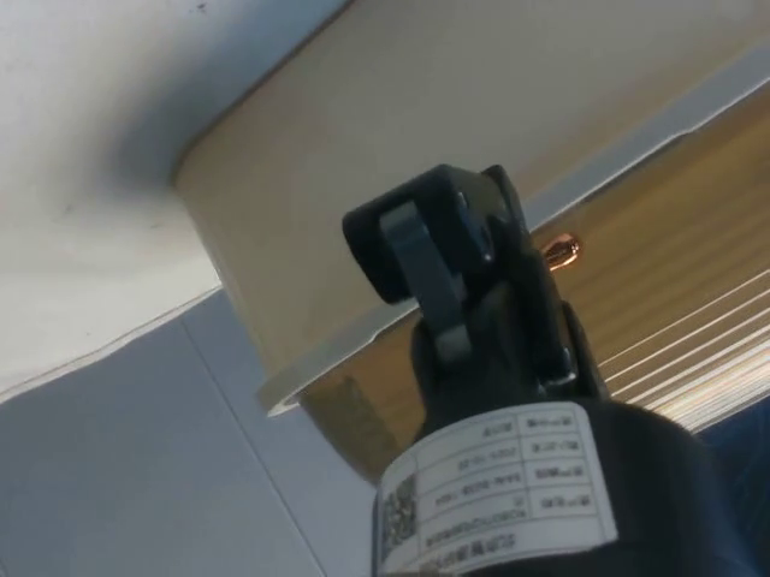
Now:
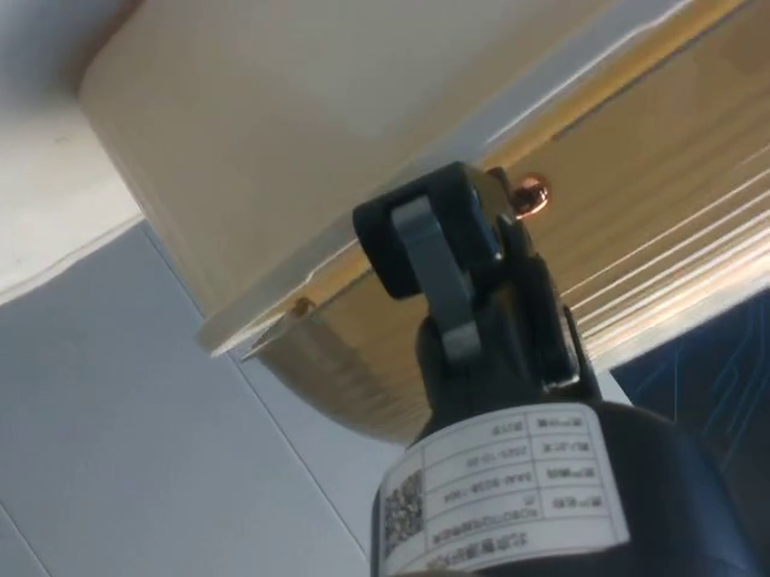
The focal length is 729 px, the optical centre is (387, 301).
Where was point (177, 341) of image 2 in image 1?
[199, 426]
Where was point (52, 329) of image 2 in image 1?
[79, 408]
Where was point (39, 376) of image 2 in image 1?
[61, 454]
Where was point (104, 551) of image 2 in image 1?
out of view
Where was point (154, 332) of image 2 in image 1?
[177, 415]
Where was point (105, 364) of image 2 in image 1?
[126, 446]
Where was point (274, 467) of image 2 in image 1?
[285, 560]
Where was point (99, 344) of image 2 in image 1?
[123, 425]
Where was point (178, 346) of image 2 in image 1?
[199, 431]
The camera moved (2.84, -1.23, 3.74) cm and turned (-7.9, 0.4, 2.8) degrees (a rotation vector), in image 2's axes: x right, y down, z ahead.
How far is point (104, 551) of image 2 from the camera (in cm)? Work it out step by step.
Match in image 1: out of view, so can't triangulate
Depth ~ 118.5 cm
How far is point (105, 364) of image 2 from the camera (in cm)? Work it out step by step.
Match in image 1: (126, 446)
Lens distortion: small
Without the rotation = (126, 446) rotated by (7.9, -0.4, -2.8) degrees = (130, 356)
Parallax in x = 130 - 105 = 25 px
Pixels from centre = 130 - 387 = -257 px
Depth = (focal length * move right - pixels from centre * move ahead) / parallax = (729 * 2.84 - (-257) * 3.74) / 25 = (2070.36 - (-961.18)) / 25 = 3031.54 / 25 = 121.3 cm
